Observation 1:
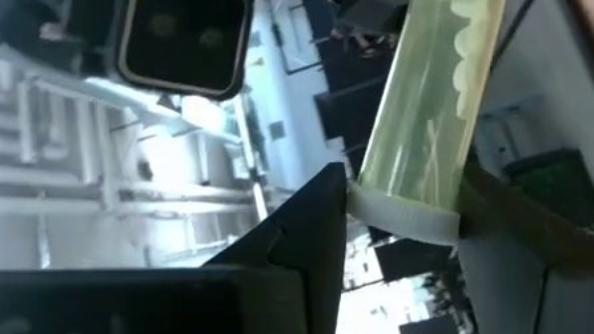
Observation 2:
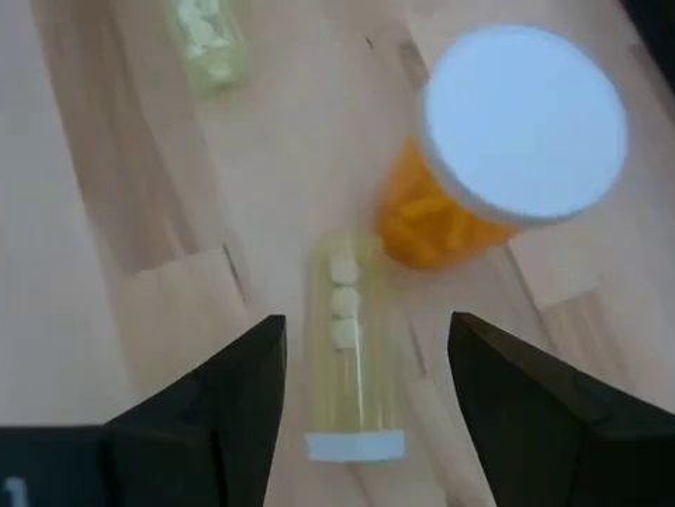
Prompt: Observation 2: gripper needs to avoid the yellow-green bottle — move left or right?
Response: right

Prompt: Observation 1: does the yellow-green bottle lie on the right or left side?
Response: right

